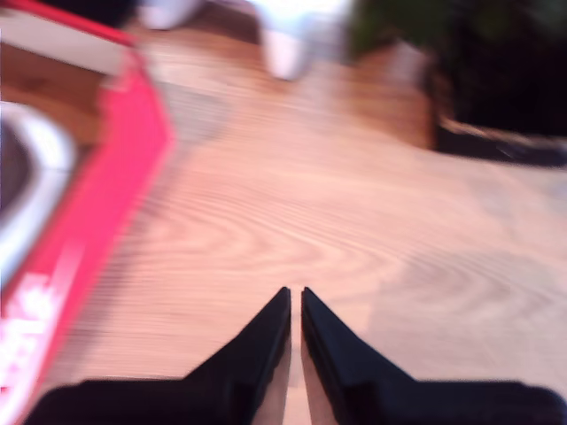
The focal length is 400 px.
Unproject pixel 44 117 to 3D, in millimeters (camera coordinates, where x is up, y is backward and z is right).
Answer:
(79, -335, -202)

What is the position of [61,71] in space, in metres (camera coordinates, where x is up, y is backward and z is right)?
(0.101, -0.288, -0.162)

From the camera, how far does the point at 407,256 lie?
0.981 feet

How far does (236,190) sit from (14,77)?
203mm

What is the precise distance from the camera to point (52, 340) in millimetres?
258

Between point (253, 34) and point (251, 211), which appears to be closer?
point (251, 211)

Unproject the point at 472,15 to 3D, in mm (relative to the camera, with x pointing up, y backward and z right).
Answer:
(129, -265, 120)

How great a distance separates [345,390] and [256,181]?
259 mm

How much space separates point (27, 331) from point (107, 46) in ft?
0.565

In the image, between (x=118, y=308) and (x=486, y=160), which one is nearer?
(x=118, y=308)

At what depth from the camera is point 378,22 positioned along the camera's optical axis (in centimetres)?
34.2

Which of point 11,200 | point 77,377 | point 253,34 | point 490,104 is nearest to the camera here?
point 11,200

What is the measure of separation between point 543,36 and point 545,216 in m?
0.136

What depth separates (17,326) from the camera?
219mm

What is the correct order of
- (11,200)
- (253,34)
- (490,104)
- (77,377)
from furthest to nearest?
(253,34), (490,104), (77,377), (11,200)

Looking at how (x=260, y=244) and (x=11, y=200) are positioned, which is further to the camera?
(x=260, y=244)

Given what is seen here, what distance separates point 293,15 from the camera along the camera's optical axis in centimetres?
33.8

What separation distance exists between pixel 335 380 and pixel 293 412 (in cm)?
20.0

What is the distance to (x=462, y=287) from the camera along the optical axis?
0.953 ft

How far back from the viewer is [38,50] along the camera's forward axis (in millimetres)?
272

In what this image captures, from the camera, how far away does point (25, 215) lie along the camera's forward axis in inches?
8.73

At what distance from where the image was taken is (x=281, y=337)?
9.9 cm

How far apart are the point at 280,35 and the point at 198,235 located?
0.178 meters
